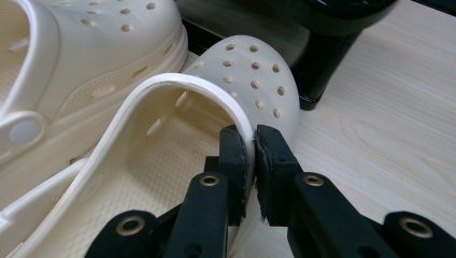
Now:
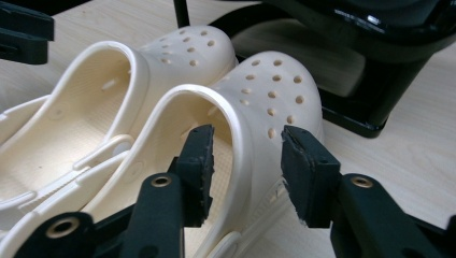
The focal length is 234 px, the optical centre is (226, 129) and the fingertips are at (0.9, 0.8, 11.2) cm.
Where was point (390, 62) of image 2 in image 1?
[326, 35]
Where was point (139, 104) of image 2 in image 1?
[48, 74]
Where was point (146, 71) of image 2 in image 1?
[56, 31]
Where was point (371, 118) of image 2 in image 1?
[310, 91]
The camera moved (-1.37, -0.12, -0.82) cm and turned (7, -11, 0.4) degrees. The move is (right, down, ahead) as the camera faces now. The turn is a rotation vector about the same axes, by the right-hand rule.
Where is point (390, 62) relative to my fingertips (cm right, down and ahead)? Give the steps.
In image 1: (326, 35)
Lens distortion: small, but there's too little parallax to triangulate reliably
Depth by eye ~ 16.3 cm
Right of the camera = (x - centre x) * depth / focal length = (390 - 226) * 16.3 / 234 = 11.4 cm
Down from the camera = (y - centre y) * depth / focal length = (62 - 129) * 16.3 / 234 = -4.7 cm
Offset = (right, down, depth) - fingertips = (11.4, -4.7, 16.3) - (0.9, 0.8, 11.2) = (10.5, -5.5, 5.1) cm
Between the fingers? no
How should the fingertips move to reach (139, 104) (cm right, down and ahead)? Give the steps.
In image 1: (48, 74)
Lens distortion: small
Corrected for the turn = (48, 74) rotated by (-7, 11, -0.4) degrees = (113, 109)
Shift in x = 113 - 139 = -26 px
Pixels from centre = 113 - 226 = -113 px
Depth = (focal length * move right - pixels from centre * move ahead) / shift = (234 * (-1.37) - (-113) * (-0.82)) / (-26) = (-320.58 - 92.66) / (-26) = -413.24 / (-26) = 15.9 cm
Right of the camera = (x - centre x) * depth / focal length = (139 - 226) * 15.9 / 234 = -5.9 cm
Down from the camera = (y - centre y) * depth / focal length = (104 - 129) * 15.9 / 234 = -1.7 cm
Offset = (right, down, depth) - fingertips = (-5.9, -1.7, 15.9) - (0.9, 0.8, 11.2) = (-6.8, -2.5, 4.7) cm
Between the fingers? no
